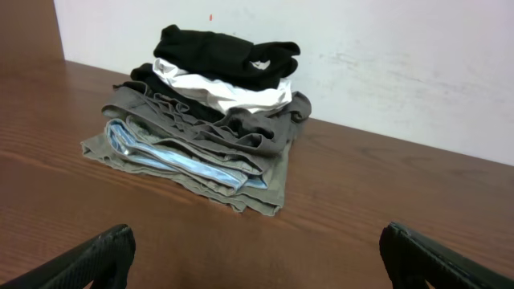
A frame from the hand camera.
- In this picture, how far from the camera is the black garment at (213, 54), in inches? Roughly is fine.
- Approximately 15in
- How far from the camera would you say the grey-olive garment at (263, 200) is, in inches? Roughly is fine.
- Approximately 13in
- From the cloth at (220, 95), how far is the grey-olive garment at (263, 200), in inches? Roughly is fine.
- Approximately 6in
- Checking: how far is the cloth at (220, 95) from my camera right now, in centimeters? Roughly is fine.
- Approximately 36cm
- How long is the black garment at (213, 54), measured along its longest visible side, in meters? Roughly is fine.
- Approximately 0.23m
